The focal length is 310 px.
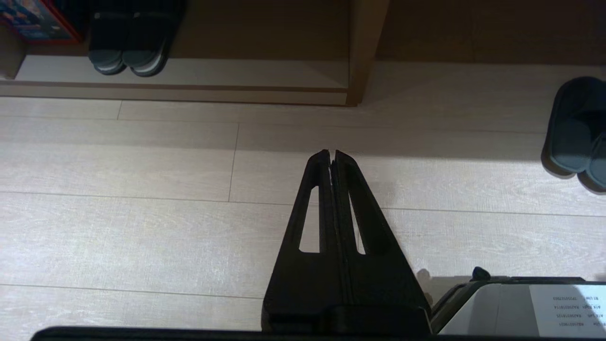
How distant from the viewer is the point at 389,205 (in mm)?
678

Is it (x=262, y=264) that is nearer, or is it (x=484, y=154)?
(x=262, y=264)

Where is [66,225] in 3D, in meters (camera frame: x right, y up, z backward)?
(-0.532, -0.117, -0.683)

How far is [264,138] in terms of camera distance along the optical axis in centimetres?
73.8

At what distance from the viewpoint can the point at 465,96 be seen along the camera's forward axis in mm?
757

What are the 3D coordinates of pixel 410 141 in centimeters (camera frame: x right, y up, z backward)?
(24.9, 7.4, -72.4)

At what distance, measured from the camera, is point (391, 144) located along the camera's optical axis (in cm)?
72.4

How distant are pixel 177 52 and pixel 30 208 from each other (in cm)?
49.2

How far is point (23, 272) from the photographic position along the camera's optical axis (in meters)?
0.65

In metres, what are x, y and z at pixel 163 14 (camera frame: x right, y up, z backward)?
(-0.335, 0.377, -0.727)

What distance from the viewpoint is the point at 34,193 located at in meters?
0.71

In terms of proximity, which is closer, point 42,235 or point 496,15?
point 42,235

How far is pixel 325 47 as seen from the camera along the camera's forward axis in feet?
2.38

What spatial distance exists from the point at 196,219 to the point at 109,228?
195 millimetres

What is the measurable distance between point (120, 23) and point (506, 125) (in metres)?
0.95

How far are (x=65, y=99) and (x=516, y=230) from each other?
3.674ft

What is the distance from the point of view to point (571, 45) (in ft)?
2.61

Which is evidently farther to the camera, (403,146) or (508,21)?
(508,21)

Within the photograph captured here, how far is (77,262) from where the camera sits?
657 millimetres

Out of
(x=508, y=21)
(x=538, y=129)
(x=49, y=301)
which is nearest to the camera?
(x=49, y=301)

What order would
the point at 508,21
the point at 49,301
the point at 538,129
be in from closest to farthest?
the point at 49,301 < the point at 538,129 < the point at 508,21

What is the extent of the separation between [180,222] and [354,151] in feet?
1.39

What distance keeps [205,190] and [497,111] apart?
0.72 m
